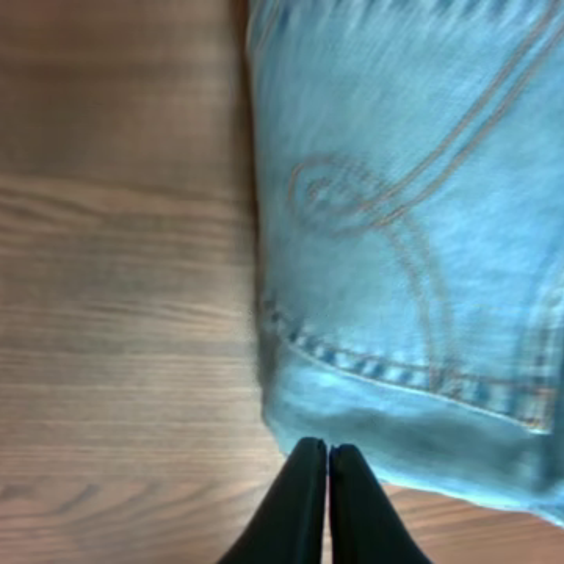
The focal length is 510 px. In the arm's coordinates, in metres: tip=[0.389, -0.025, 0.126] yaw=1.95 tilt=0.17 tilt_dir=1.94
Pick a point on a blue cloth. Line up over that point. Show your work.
Blue cloth: at (488, 257)
Where the gripper would land: (284, 263)
Gap right in the image ≈ 0.068 m
Gap up in the image ≈ 0.005 m
Image right, in the arm's axes = (cos(yaw), sin(yaw)) = (cos(1.95), sin(1.95)) = (-0.370, 0.929)
Image up, in the arm's axes = (-sin(yaw), cos(yaw)) = (-0.929, -0.370)
Move = gap right · image right + gap up · image up = 0.068 · (-0.370, 0.929) + 0.005 · (-0.929, -0.370) = (-0.030, 0.061) m
Goal = tip + move = (0.389, -0.025) + (-0.030, 0.061) = (0.359, 0.036) m
Distance to move = √((-0.030)² + 0.061²) = 0.068 m
Lined up before the move (within 0.02 m)? 0.068 ≥ 0.02, so no
